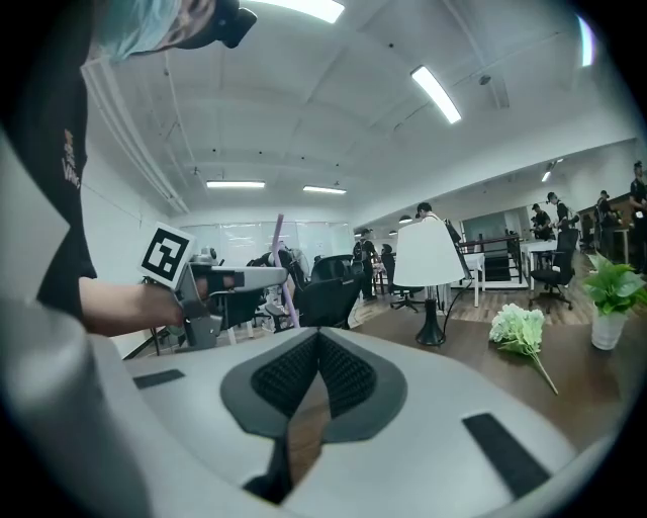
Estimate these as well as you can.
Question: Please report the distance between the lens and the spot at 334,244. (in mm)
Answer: Close to 4923 millimetres.

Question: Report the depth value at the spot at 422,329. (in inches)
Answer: About 16.9 inches.

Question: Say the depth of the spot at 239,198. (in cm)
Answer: Roughly 390.6 centimetres from the viewpoint.

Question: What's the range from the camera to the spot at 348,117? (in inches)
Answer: Looks like 96.4 inches.

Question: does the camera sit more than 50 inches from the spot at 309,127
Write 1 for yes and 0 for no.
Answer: 1

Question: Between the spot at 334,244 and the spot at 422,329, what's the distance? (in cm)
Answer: Just about 453.7 centimetres.

